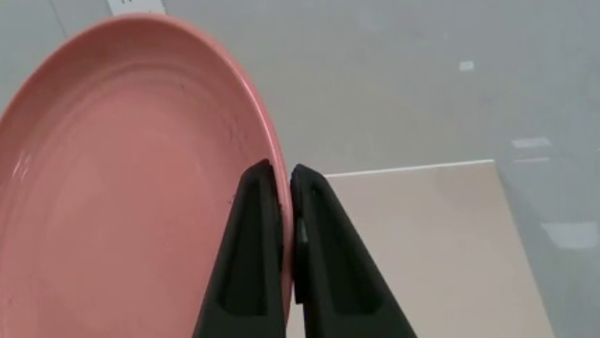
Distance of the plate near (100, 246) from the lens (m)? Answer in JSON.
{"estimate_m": 0.162}
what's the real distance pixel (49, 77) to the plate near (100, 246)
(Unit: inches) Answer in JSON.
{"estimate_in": 2.7}
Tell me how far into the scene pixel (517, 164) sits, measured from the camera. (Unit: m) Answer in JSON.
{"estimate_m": 0.697}
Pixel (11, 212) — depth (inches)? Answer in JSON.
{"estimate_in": 7.0}
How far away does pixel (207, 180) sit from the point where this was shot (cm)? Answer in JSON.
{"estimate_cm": 14.6}
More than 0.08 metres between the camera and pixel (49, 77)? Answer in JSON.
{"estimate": true}
